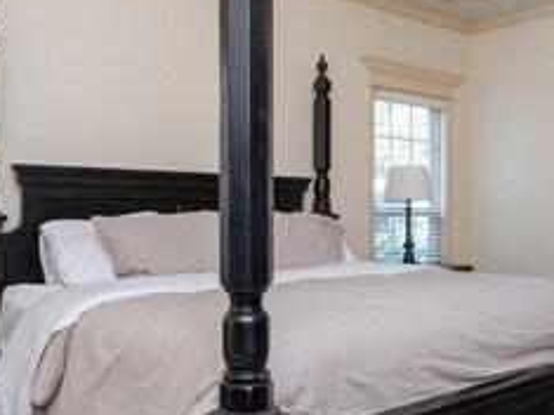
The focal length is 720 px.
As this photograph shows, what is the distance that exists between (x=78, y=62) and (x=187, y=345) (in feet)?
7.65

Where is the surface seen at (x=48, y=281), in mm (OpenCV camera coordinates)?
(-1047, 349, 3561)

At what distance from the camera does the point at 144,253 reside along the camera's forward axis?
11.3 ft

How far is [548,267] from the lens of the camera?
5155 mm

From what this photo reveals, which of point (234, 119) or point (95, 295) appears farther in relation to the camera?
point (95, 295)

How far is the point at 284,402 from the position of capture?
190 centimetres

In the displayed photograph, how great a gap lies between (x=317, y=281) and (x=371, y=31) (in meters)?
2.55

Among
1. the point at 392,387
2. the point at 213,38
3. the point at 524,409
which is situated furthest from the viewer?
the point at 213,38

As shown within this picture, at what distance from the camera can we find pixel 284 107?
4697 mm

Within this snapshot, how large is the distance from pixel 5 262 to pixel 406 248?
8.36 feet

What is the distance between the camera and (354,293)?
281cm

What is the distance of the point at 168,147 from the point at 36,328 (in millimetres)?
1630

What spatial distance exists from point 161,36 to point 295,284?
1832mm

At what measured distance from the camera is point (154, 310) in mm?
2426

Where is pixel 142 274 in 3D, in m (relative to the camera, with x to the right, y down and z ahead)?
(-0.59, 0.30, 3.37)

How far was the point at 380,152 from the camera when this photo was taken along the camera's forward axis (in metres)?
5.28

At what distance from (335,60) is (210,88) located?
40.7 inches

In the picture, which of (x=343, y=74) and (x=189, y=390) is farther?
(x=343, y=74)

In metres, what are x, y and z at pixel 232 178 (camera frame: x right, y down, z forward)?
(-0.10, -0.07, 1.69)

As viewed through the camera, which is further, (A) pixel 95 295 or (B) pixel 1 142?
(B) pixel 1 142

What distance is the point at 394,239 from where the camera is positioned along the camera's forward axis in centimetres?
537

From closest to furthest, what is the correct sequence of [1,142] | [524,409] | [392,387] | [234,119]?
1. [234,119]
2. [392,387]
3. [524,409]
4. [1,142]

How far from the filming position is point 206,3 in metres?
4.36
